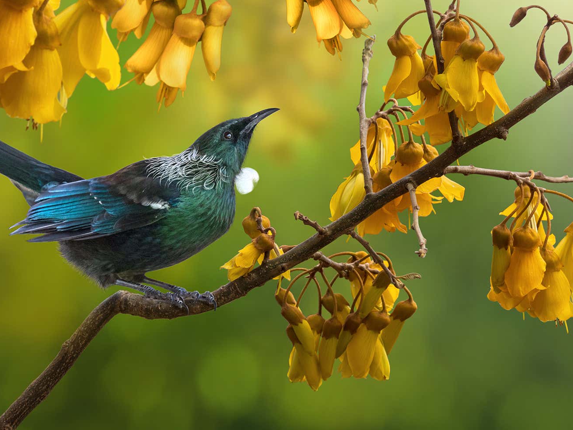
the thin twig seen at (365,116) width, estimated	0.005 meters
the thin twig seen at (365,116) overall length	0.120 meters
closer one (the tui bird, the cluster of yellow blossoms seen at (542,261))	The cluster of yellow blossoms
